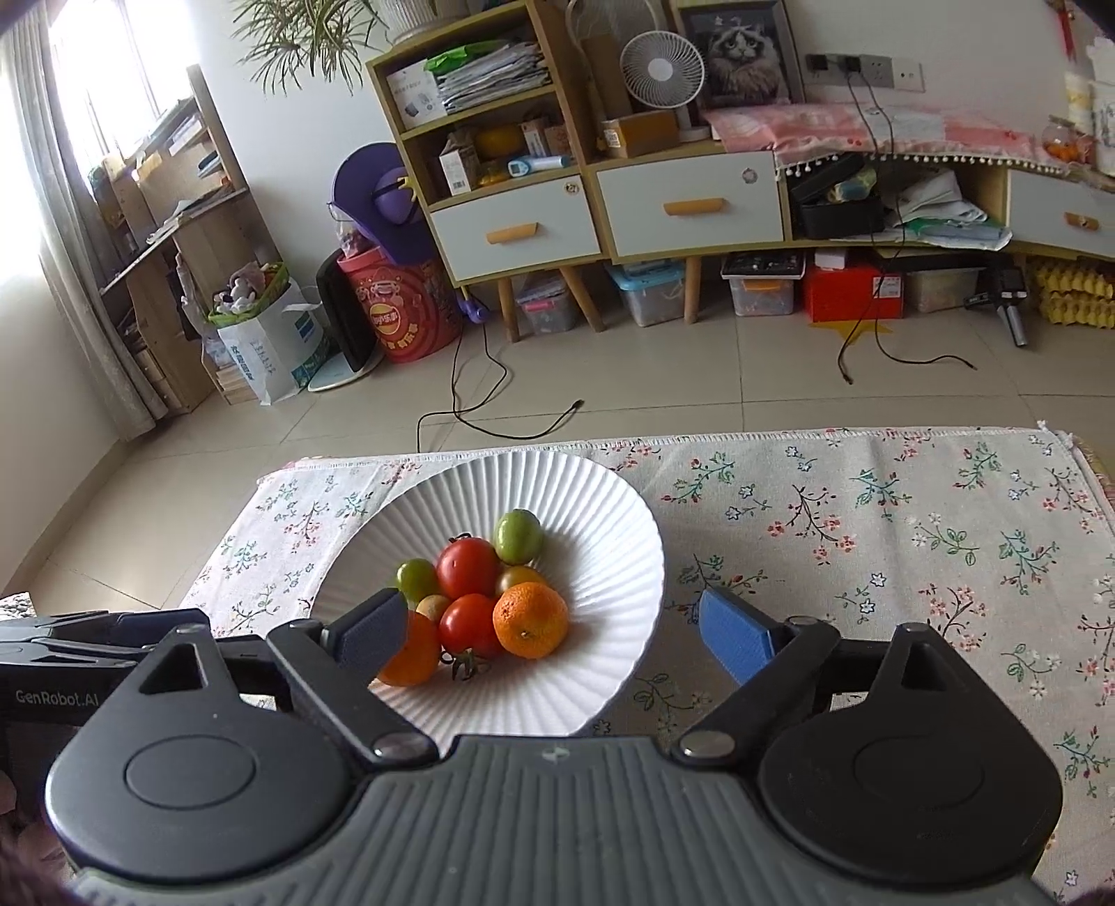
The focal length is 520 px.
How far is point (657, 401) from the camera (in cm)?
95.2
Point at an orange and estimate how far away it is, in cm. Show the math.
Position in the image: (532, 615)
Edges: (499, 599), (562, 641)
Span in the image = sqrt((562 - 499)^2 + (641 - 599)^2) = 76 px
Actual span: about 3.6 cm
Distance = focal length * actual span / span in the image = 520 * 3.6 / 76 = 24.6 cm
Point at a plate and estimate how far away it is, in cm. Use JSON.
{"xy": [601, 555], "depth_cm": 27.0}
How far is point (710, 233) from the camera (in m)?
0.931
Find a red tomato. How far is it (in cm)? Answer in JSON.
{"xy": [466, 627], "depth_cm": 24.7}
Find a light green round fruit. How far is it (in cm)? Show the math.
Position in the image: (520, 536)
Edges: (506, 513), (530, 561)
Span in the image = sqrt((530 - 506)^2 + (561 - 513)^2) = 54 px
Actual span: about 3.0 cm
Distance = focal length * actual span / span in the image = 520 * 3.0 / 54 = 28.9 cm
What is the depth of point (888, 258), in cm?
84.2
